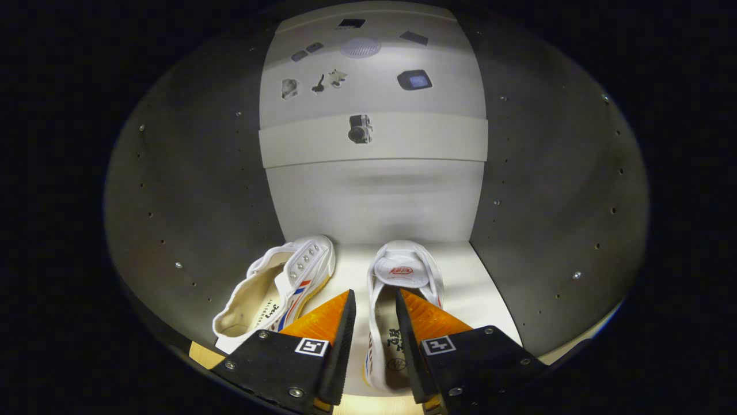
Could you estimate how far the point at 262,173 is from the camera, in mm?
258 mm
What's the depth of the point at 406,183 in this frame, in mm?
263 mm
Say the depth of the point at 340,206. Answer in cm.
28.8 cm
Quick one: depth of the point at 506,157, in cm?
17.5 cm
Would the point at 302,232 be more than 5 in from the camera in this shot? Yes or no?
Yes
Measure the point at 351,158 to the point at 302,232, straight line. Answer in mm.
172 mm
